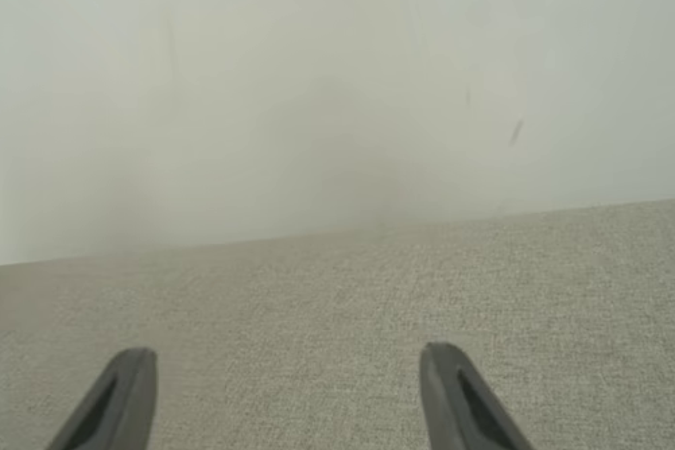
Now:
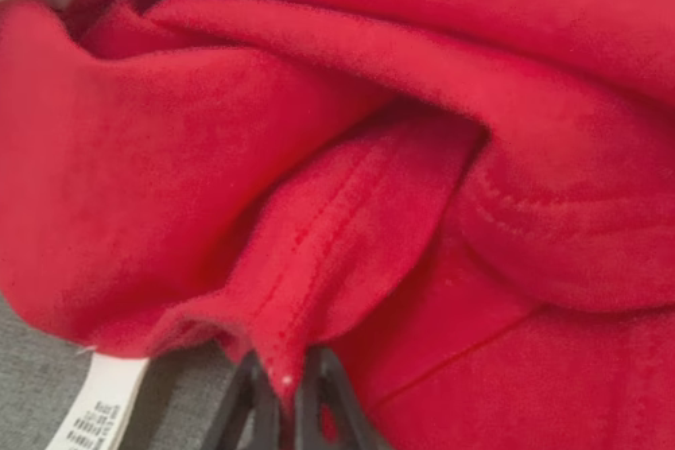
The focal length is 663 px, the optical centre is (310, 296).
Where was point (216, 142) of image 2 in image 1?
out of view
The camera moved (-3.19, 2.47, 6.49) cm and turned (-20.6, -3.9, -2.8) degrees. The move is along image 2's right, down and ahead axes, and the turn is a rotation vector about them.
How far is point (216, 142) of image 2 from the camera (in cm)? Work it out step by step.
In image 1: out of view, so can't triangulate
Depth ≈ 12.5 cm
